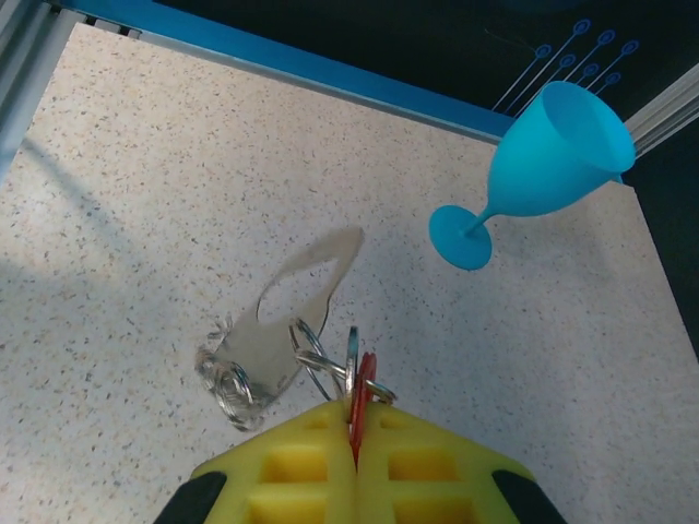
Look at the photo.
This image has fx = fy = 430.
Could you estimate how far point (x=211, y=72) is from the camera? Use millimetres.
418
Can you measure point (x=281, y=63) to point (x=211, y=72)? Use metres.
0.086
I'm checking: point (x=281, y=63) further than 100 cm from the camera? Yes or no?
no
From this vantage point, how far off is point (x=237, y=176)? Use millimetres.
378
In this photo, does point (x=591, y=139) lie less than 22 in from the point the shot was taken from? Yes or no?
yes
